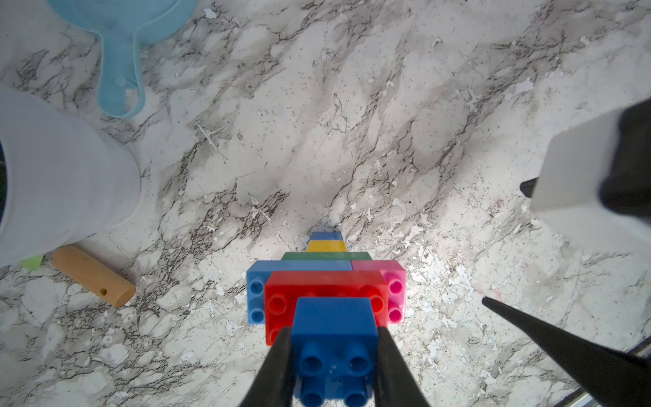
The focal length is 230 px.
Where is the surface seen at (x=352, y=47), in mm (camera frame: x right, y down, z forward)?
(25, -157, 238)

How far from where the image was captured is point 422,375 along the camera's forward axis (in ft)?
0.88

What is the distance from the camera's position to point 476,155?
0.25 meters

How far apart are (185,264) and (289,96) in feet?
0.67

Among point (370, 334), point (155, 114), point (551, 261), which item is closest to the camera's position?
point (370, 334)

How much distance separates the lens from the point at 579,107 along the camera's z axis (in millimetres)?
248

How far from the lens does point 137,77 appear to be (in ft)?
0.65

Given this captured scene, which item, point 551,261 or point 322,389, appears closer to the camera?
point 322,389

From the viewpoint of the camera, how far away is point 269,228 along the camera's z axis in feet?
0.82

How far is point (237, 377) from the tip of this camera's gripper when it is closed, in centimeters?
23.8

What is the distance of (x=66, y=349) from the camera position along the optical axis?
25.6cm

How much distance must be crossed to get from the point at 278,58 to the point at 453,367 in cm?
37.9

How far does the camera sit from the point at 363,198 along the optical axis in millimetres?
250

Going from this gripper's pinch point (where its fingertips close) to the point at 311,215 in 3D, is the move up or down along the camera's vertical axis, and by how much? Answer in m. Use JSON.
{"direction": "up", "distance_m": 0.042}

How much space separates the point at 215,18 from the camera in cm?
23.3

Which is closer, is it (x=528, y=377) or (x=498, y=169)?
(x=498, y=169)

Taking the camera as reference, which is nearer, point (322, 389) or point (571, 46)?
point (322, 389)

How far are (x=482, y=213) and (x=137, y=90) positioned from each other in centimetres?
38.4

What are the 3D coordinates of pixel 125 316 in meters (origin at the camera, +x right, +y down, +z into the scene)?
(-0.227, 0.114, 0.254)

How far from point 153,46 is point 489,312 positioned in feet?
1.49

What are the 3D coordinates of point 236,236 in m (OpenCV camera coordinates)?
(-0.100, 0.030, 0.250)

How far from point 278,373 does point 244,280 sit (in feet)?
0.67

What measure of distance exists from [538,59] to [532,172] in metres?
0.11

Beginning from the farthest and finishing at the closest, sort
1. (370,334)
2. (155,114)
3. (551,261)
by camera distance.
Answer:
(551,261)
(155,114)
(370,334)

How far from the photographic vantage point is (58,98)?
235 millimetres

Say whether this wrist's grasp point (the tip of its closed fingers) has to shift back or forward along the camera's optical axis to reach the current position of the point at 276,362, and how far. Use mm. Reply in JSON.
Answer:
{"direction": "back", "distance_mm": 23}

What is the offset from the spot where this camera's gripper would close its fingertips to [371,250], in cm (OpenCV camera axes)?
(4.8, -0.6, 15.9)
